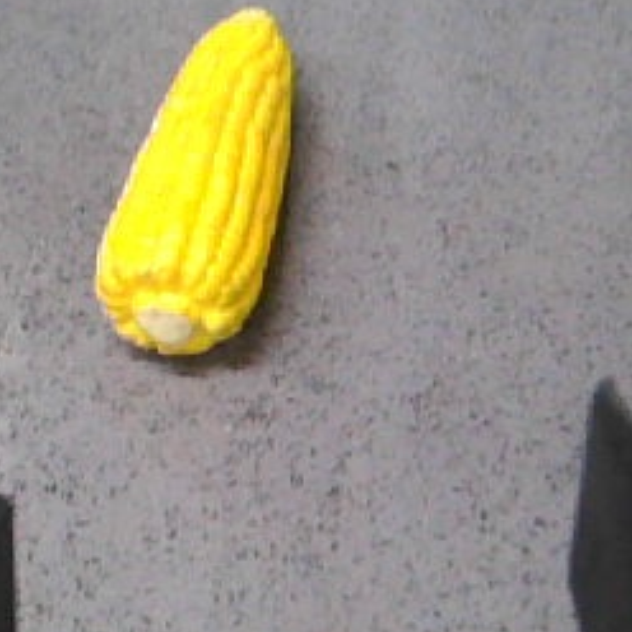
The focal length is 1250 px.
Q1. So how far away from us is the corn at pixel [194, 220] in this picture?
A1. 38.2 centimeters

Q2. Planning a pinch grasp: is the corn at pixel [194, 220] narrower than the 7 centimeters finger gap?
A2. yes

